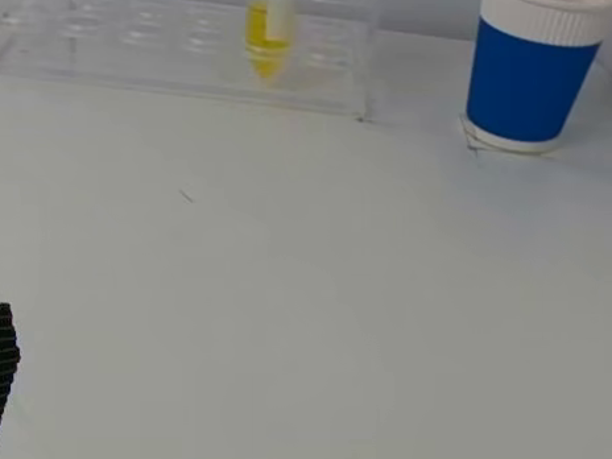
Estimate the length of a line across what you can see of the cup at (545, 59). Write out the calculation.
True span ~ 6.3 cm
Endpoints: (475, 49), (588, 66)
Span in the image = sqrt((588 - 475)**2 + (66 - 49)**2) = 114 px
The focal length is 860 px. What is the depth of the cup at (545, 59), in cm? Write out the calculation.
Distance from the camera = focal length * true span / span in the image = 860 * 6.3 / 114 = 47.5 cm
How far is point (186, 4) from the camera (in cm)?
63.3
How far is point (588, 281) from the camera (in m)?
0.411
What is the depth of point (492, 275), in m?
0.405
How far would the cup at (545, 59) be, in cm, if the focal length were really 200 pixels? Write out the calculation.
Distance from the camera = focal length * true span / span in the image = 200 * 6.3 / 114 = 11.1 cm
